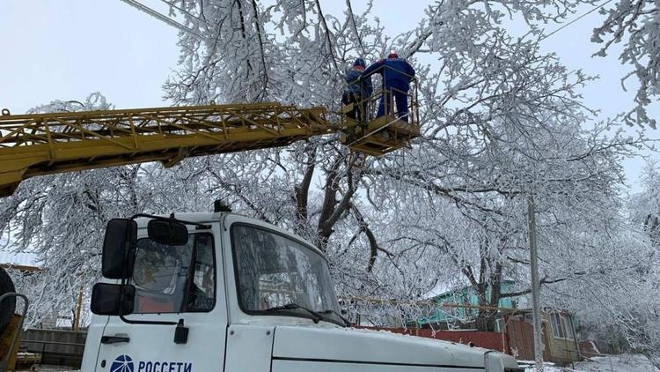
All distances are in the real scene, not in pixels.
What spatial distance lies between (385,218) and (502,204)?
4034 millimetres

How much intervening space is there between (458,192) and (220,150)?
6891 mm

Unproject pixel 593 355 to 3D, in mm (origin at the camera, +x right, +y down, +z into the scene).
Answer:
(14005, 9002, 24391)

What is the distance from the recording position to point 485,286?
1667cm

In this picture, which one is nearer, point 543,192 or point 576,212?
point 543,192

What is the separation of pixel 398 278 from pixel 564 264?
16.9ft

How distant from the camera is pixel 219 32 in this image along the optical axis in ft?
17.7

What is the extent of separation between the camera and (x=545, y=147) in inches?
394

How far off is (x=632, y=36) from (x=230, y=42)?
14.3 feet

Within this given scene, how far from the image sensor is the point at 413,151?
33.8 feet

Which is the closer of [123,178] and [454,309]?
[123,178]

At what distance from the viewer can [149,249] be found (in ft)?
9.72

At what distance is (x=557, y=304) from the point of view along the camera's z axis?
17.4 meters

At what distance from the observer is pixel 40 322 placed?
8.95 metres

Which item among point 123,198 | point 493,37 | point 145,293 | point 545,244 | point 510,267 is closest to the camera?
point 145,293

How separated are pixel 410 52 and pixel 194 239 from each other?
7555 millimetres

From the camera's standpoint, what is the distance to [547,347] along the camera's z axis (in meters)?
19.2

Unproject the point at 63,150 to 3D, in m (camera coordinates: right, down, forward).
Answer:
(-2.03, -0.27, 3.49)

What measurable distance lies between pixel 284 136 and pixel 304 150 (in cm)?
457

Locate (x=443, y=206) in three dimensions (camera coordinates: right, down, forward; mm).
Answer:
(3424, 626, 13898)

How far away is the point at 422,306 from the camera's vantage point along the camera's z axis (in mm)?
12367

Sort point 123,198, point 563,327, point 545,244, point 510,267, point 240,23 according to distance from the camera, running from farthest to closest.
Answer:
point 563,327, point 510,267, point 545,244, point 123,198, point 240,23

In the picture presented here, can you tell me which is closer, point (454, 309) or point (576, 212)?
point (576, 212)
